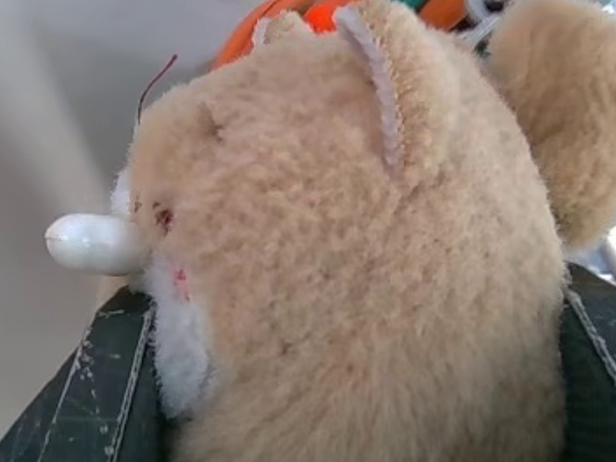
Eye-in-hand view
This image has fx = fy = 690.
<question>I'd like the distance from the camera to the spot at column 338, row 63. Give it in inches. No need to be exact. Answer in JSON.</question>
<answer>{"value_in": 3}</answer>
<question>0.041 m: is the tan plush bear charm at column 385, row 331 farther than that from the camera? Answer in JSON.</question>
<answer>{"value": true}</answer>
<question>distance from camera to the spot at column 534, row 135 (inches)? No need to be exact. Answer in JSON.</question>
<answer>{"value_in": 4}</answer>
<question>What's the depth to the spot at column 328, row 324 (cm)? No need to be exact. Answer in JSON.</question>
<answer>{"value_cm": 7}</answer>
